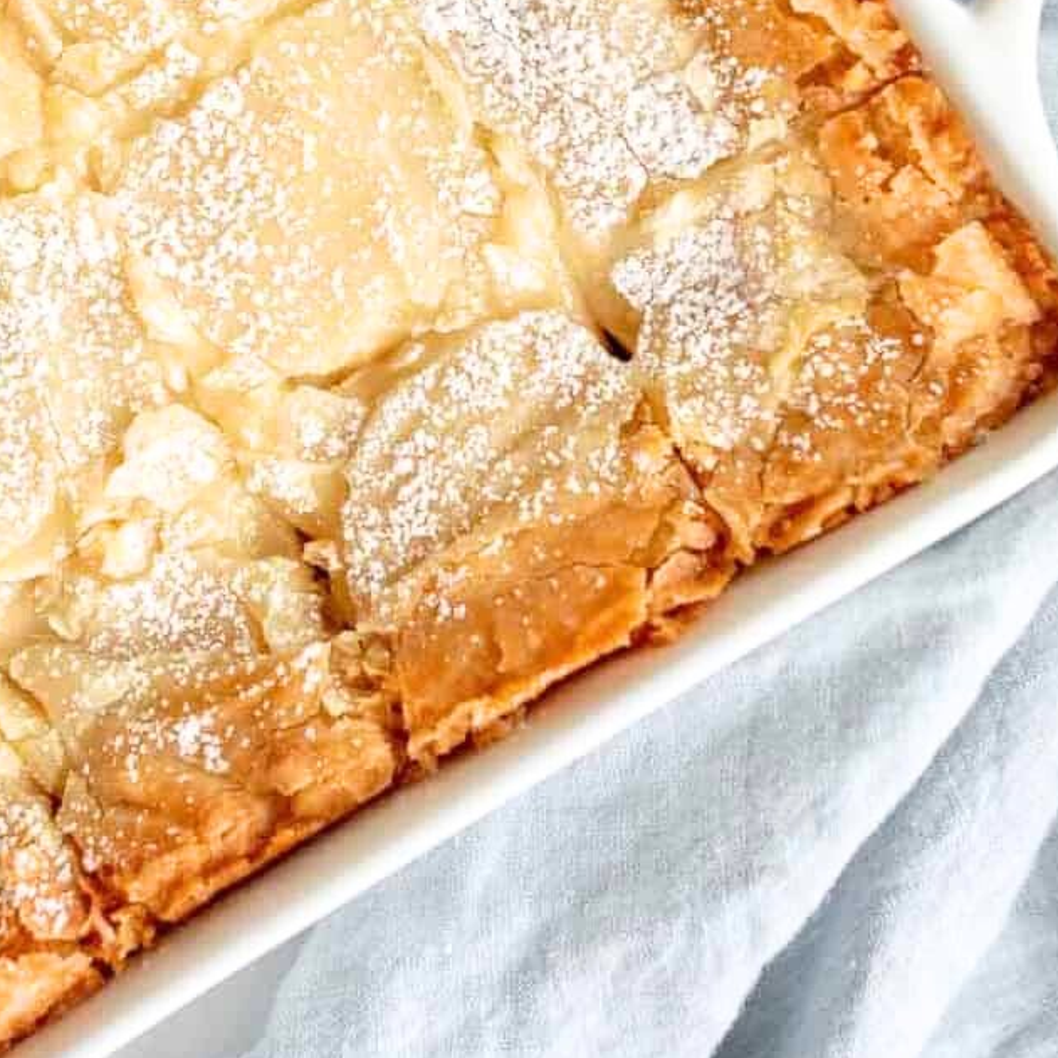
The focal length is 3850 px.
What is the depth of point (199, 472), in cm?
61.2
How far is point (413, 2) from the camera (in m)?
0.61
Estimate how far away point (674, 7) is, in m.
0.61
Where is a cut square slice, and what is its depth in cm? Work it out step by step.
Position in the image: (843, 316)
Edge pixels: (680, 449), (995, 188)
Size in pixels = √((995 − 680)² + (449 − 188)²) = 409 px
Real size ≈ 6.4 cm
Depth = focal length × real size ÷ size in pixels = 3850 × 6.4 ÷ 409 = 60.2 cm
